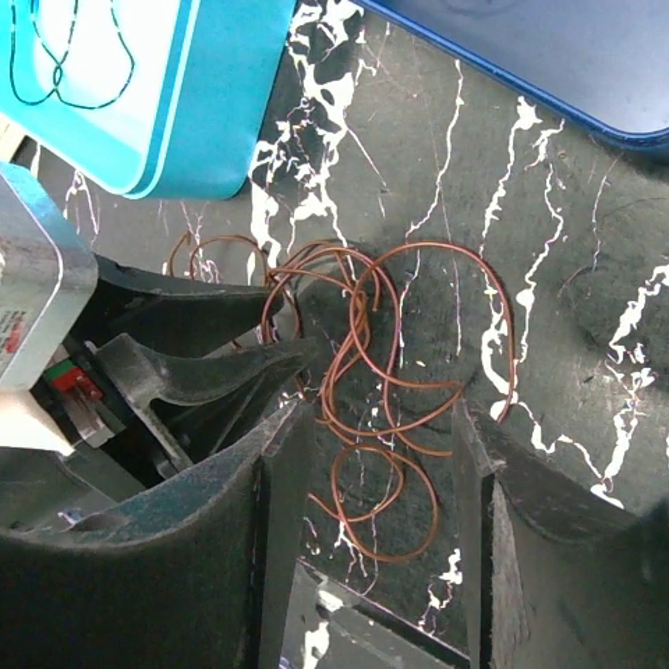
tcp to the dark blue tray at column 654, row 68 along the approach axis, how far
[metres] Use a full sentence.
The gripper's remaining advance to be level with the dark blue tray at column 654, row 68 is 0.116 metres.
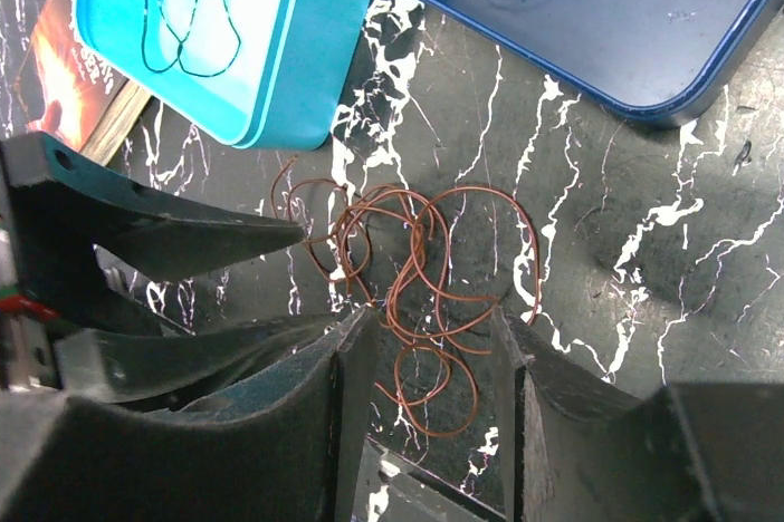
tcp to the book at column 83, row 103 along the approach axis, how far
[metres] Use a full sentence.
The gripper's remaining advance to be level with the book at column 83, row 103 is 0.292 metres.
